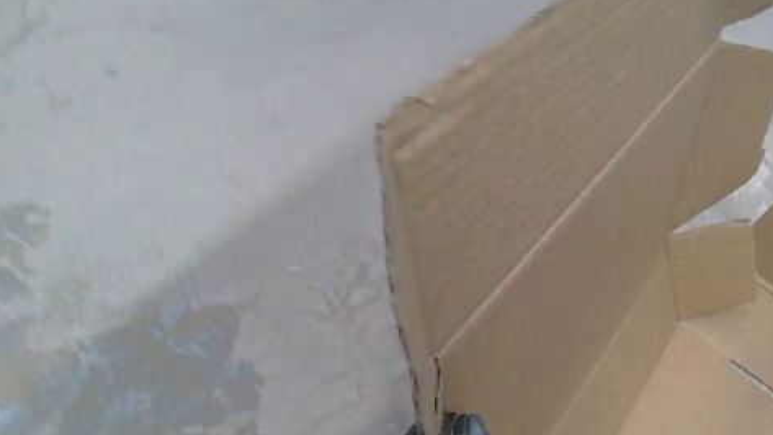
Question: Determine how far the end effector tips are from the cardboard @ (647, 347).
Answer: 175 millimetres

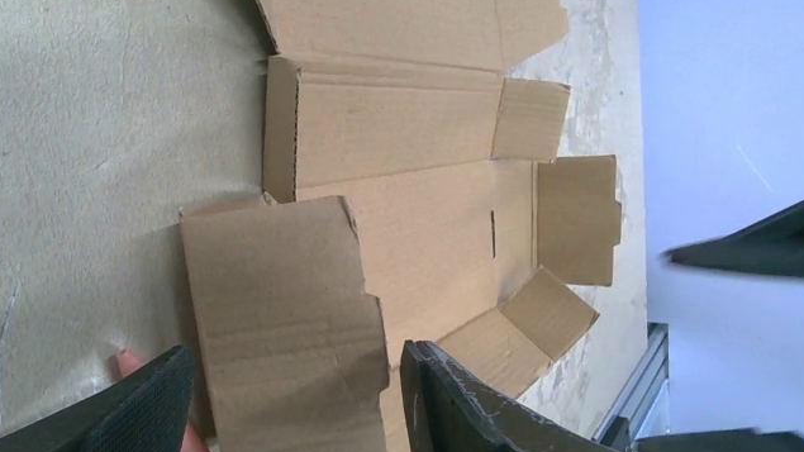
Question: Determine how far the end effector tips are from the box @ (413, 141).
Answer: 155 millimetres

